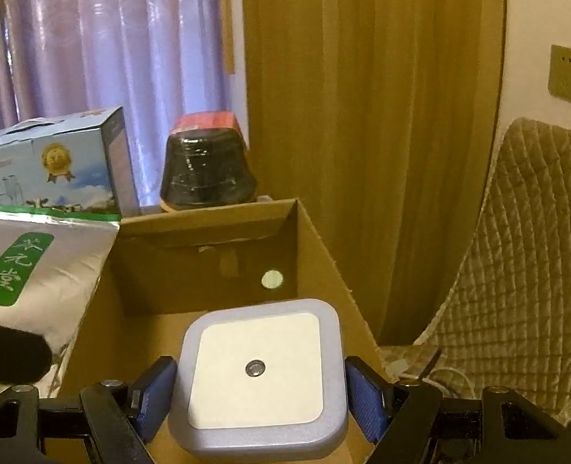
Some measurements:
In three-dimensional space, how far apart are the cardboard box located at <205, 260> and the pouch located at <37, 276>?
280 mm
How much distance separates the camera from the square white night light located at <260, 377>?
125 mm
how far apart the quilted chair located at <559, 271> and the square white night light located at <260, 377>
580 mm
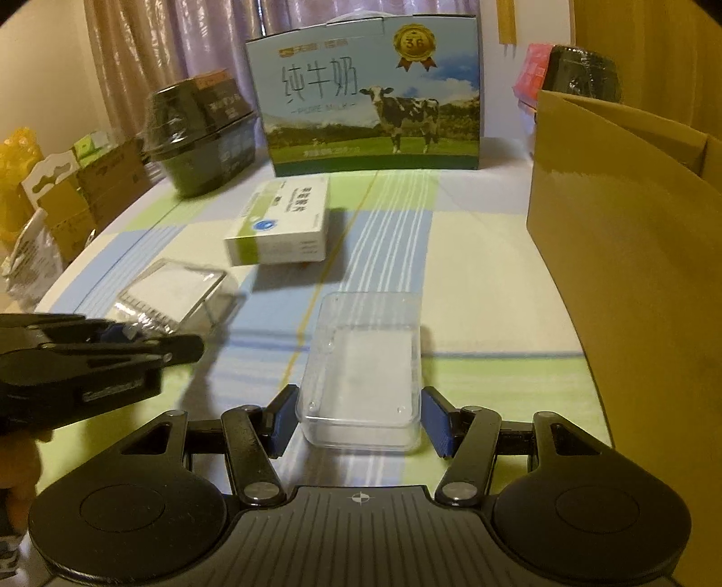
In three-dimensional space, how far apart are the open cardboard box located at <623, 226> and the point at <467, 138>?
286 mm
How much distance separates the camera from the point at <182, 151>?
365 mm
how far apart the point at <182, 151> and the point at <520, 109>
463 mm
